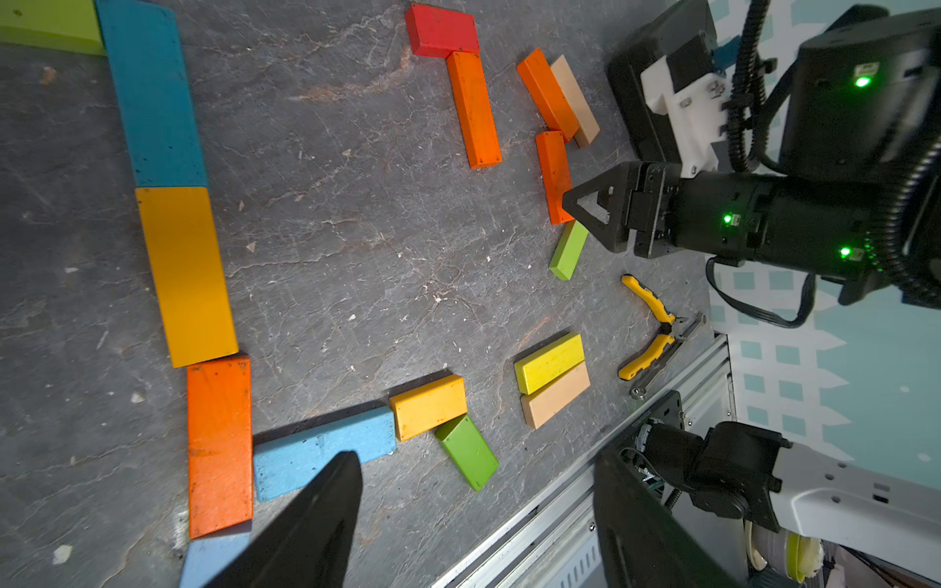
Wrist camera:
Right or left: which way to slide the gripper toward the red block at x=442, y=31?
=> left
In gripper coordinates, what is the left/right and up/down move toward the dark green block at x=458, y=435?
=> 12 millimeters left, then 138 millimeters down
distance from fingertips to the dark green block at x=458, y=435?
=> 188 millimeters
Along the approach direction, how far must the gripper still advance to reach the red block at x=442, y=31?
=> 268 millimeters
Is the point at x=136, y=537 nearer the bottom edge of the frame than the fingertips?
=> yes
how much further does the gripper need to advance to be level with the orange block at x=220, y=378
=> 81 millimeters
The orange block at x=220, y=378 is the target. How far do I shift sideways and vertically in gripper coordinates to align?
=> 143 millimeters left, then 40 millimeters down
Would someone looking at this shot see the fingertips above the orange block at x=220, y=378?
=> no
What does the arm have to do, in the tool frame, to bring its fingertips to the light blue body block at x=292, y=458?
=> 113 millimeters left, then 94 millimeters down, then 75 millimeters forward
